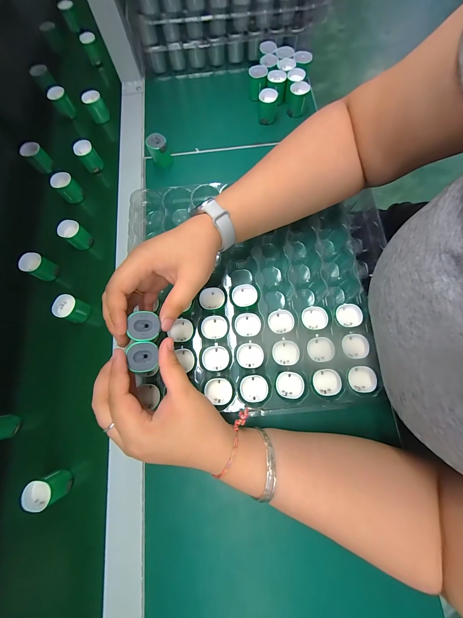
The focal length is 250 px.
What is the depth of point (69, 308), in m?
0.321
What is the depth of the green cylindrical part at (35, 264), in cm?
34.8
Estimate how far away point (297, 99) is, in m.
0.388
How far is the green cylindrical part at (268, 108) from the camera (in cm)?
40.0
